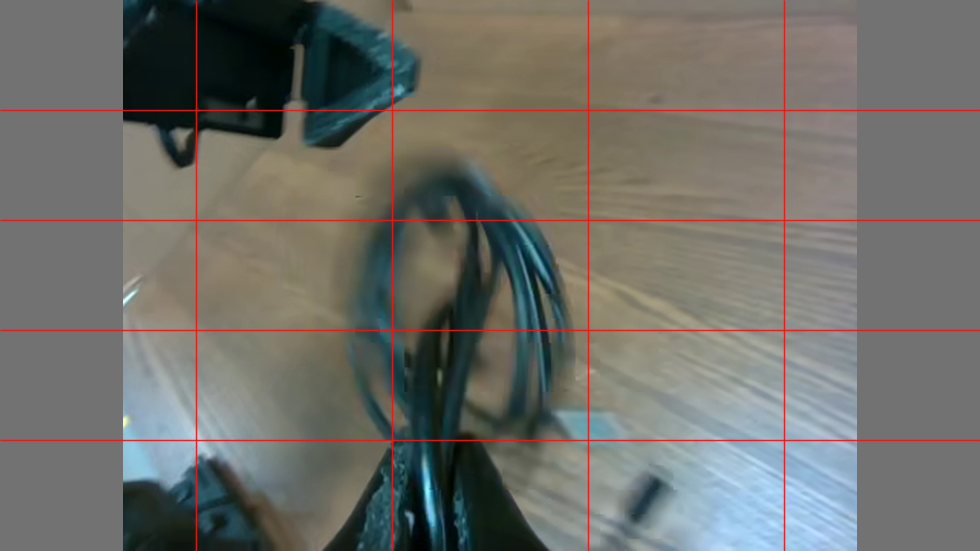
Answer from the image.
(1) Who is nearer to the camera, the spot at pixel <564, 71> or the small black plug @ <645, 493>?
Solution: the small black plug @ <645, 493>
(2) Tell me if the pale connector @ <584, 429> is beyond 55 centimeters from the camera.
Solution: no
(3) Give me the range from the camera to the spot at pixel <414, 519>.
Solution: 6.3 centimeters
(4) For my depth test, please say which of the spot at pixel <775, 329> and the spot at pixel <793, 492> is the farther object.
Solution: the spot at pixel <775, 329>
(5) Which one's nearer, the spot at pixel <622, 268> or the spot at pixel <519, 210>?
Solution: the spot at pixel <622, 268>
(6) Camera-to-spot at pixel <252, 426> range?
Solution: 52.6 centimeters
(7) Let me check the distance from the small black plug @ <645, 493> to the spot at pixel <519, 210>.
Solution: 30.6 centimeters
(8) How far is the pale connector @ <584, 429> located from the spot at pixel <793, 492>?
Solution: 13.9 centimeters
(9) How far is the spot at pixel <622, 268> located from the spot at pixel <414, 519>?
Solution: 42.7 centimeters
